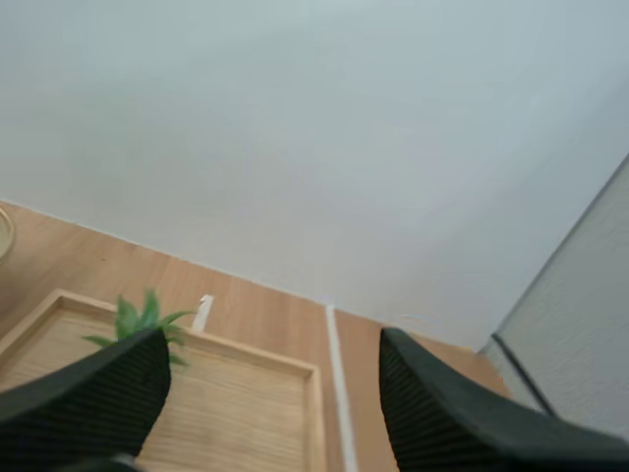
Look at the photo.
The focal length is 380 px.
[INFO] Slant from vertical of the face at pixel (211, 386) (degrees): 89 deg
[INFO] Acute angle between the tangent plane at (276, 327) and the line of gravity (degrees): 90 deg
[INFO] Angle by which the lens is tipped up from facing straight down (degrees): 67 deg
